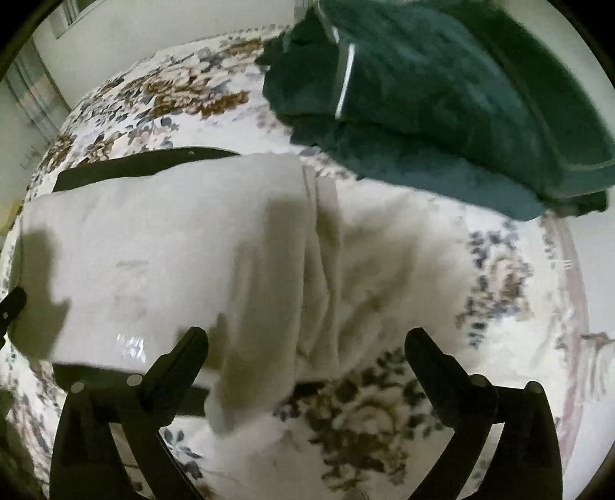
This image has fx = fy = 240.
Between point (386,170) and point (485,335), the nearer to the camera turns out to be point (485,335).
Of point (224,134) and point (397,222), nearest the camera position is point (397,222).
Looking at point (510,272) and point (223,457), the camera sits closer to point (223,457).
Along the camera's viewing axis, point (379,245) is 0.200 meters out.
